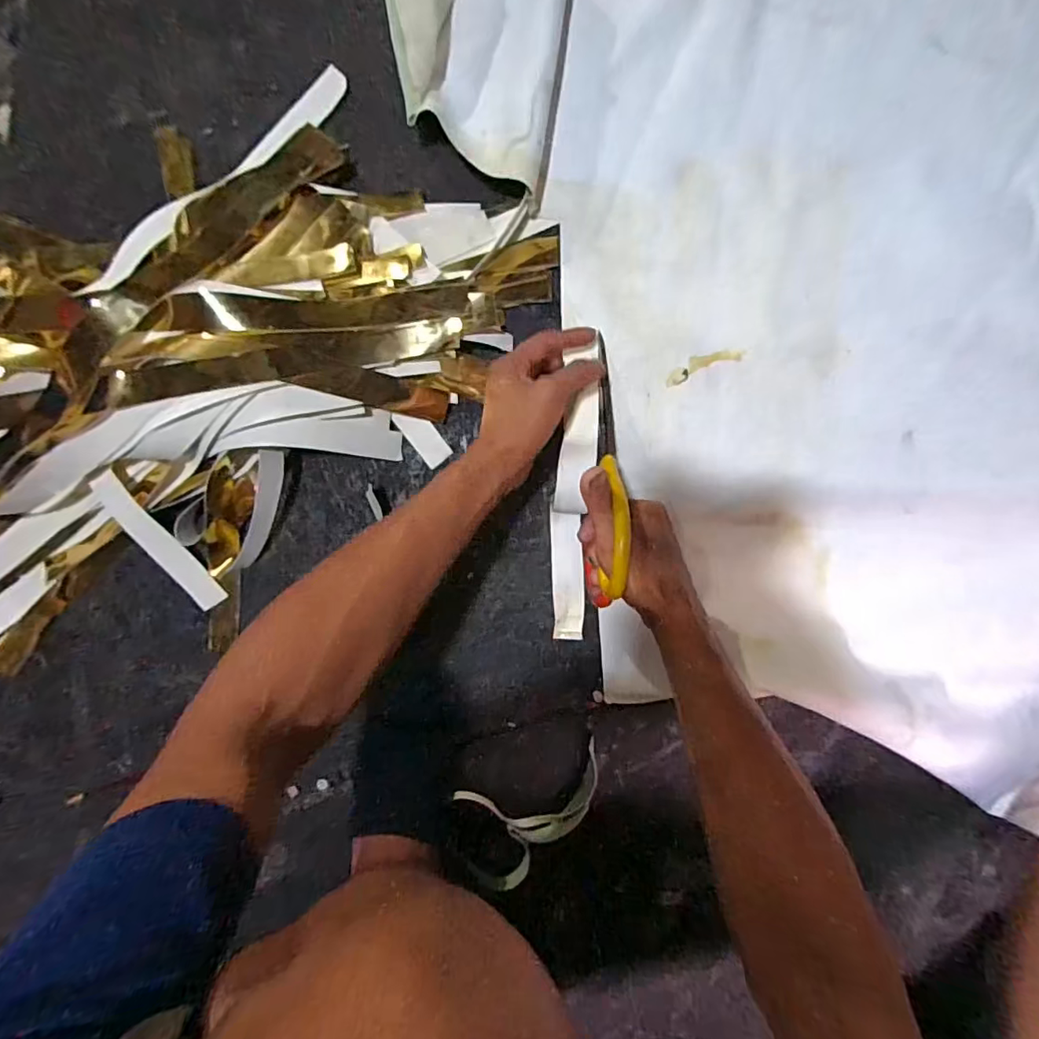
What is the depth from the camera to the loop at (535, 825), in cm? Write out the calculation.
Edges: (455, 852), (595, 794)
True size across the view: about 14.6 cm
Apparent size = sqrt((595 - 455)^2 + (852 - 794)^2) = 152 px
Focal length: about 530 px
Depth = focal length * true size / apparent size = 530 * 14.6 / 152 = 50.9 cm
